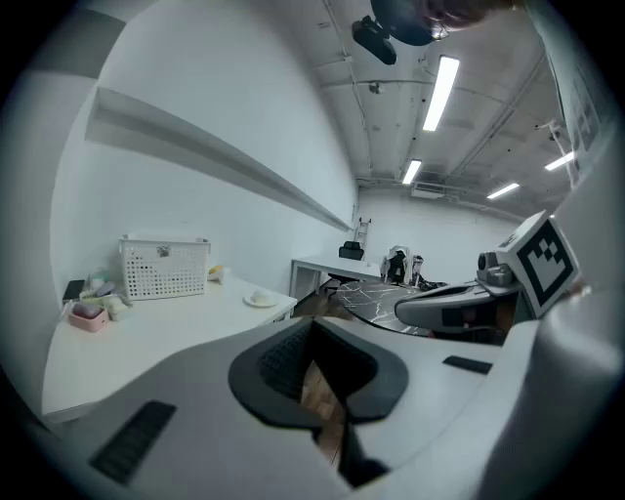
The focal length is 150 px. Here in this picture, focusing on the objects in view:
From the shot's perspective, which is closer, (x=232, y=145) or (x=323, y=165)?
(x=232, y=145)

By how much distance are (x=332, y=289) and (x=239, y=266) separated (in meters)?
2.183

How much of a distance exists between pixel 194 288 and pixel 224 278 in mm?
178

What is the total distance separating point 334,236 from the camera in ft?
10.765

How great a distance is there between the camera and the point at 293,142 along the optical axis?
112.4 centimetres

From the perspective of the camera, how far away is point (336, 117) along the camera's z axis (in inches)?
80.23

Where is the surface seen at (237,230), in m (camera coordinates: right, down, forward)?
(-0.511, -0.092, 0.967)

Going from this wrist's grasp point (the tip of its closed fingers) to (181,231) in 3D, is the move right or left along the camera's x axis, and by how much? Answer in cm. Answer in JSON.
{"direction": "left", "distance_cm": 67.8}

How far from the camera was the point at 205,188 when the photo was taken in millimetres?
702

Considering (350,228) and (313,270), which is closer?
(313,270)

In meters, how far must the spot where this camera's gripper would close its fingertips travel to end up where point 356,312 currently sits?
0.648

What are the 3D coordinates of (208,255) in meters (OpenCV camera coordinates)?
(-0.399, 0.044, 0.506)

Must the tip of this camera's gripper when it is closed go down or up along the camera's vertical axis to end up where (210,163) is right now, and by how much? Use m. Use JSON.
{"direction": "up", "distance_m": 0.517}

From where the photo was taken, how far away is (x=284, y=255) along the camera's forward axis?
155.7cm

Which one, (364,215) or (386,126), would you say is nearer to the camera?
(386,126)

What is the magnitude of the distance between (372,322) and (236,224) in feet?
3.253

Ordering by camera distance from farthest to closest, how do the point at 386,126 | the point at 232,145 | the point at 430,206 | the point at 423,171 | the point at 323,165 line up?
the point at 430,206 > the point at 423,171 > the point at 386,126 > the point at 323,165 > the point at 232,145

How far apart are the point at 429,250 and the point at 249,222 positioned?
5.118 m

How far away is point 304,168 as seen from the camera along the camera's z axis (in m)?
1.362

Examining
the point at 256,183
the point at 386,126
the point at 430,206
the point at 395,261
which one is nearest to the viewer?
the point at 256,183

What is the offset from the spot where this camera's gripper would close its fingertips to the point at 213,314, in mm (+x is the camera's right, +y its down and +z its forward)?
(-325, 178, 291)

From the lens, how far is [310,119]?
1.301 meters

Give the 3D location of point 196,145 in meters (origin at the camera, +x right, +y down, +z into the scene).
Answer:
(-0.609, -0.531, 0.578)

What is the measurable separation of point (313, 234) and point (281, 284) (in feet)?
3.122

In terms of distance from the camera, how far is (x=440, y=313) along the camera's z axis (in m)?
0.106

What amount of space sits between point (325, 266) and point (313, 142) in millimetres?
1400

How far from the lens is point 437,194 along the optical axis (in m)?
3.533
